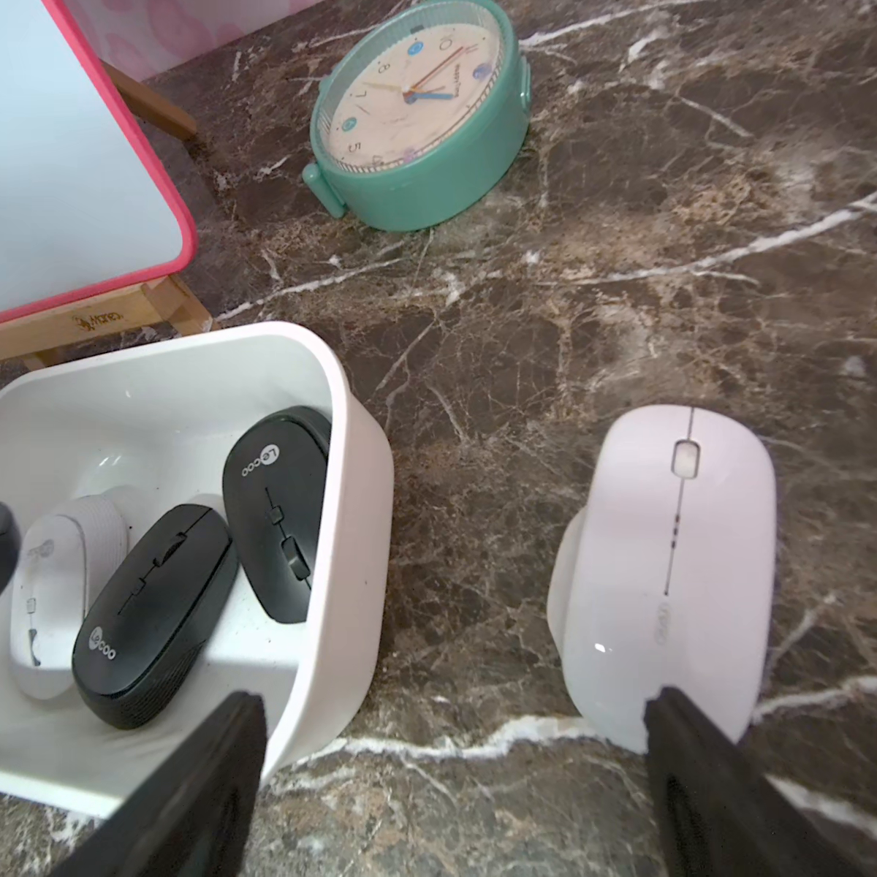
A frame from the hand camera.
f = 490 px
State the lateral offset of the white storage box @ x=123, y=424 with respect to the gripper tips. Answer in centimeters.
Answer: left 19.2
my fingertips and the smooth white mouse @ x=663, y=568: how far apart? Answer in centimeters. Digits only.
Answer: 8.8
Give the lateral move that would center the gripper on the black mouse @ x=152, y=616. Answer in centimeters.
Answer: left 13.3
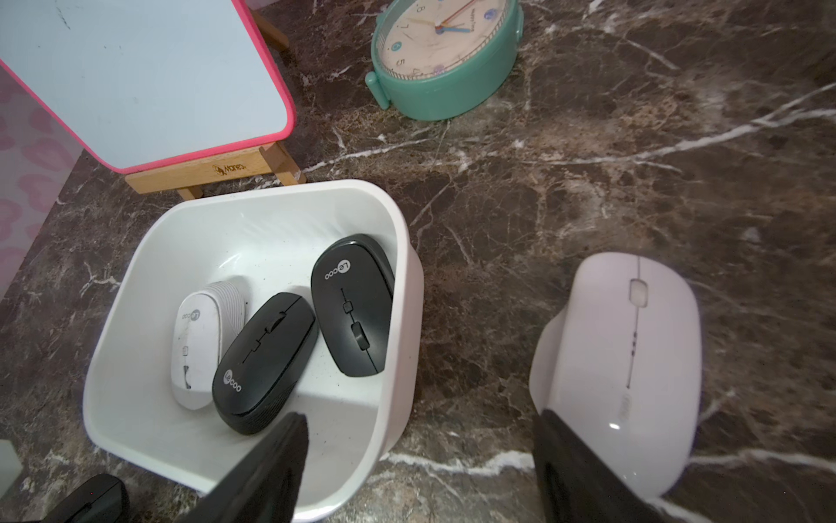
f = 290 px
State the lateral offset of the white storage box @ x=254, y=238 with respect to the gripper tips. Answer in centimeters.
Answer: left 14.9
my fingertips and the smooth white mouse @ x=616, y=365: how far apart? Answer in centimeters. Digits only.
Answer: 10.0
Give the lateral move that would center the gripper on the black mouse @ x=265, y=358. Answer in centimeters.
Answer: left 10.6
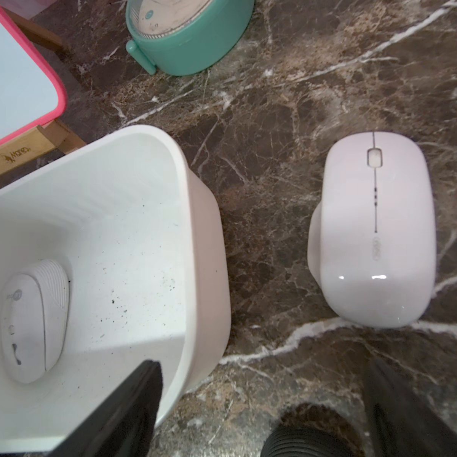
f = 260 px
State the lateral offset of the white mouse @ x=373, y=219 with respect to the gripper tips. Answer in centimeters.
Answer: right 5.9
